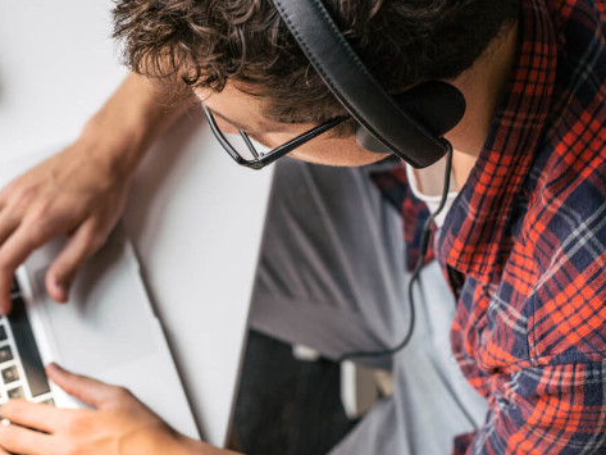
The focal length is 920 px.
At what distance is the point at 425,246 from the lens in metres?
1.10

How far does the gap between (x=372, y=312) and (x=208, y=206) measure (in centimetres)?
34

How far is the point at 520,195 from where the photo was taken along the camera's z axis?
31.6 inches

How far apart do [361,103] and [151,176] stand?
1.47 feet

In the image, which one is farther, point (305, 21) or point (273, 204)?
point (273, 204)

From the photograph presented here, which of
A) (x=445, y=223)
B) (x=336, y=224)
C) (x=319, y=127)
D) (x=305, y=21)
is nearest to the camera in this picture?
(x=305, y=21)

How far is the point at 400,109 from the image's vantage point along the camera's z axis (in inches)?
24.6

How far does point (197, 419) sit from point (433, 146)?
15.8 inches

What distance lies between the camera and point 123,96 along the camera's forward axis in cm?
99

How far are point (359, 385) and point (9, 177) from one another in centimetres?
83

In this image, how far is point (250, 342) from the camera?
1712mm

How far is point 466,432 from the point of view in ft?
3.59

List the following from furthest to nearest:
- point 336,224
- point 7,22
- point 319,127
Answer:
1. point 336,224
2. point 7,22
3. point 319,127

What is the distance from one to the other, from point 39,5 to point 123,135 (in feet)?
0.70

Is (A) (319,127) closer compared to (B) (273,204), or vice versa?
(A) (319,127)

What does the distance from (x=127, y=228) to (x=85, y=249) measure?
6 centimetres

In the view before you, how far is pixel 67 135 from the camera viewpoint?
101 cm

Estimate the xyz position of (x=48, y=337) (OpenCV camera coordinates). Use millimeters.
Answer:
(-256, 111, 914)

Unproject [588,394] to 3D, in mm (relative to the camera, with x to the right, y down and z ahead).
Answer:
(222, 130, 748)

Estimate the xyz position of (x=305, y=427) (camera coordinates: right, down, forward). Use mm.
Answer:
(3, 356, 1662)

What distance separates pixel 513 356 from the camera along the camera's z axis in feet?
2.69

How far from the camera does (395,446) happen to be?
3.72 ft

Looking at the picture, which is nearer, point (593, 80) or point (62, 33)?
point (593, 80)
